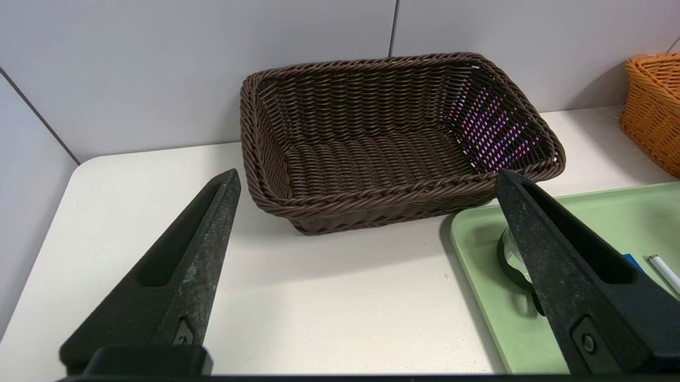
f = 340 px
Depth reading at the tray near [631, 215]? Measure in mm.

392 millimetres.

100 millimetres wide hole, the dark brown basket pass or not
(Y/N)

N.

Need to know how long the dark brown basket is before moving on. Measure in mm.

298 millimetres.

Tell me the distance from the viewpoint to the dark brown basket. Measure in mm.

456 millimetres.

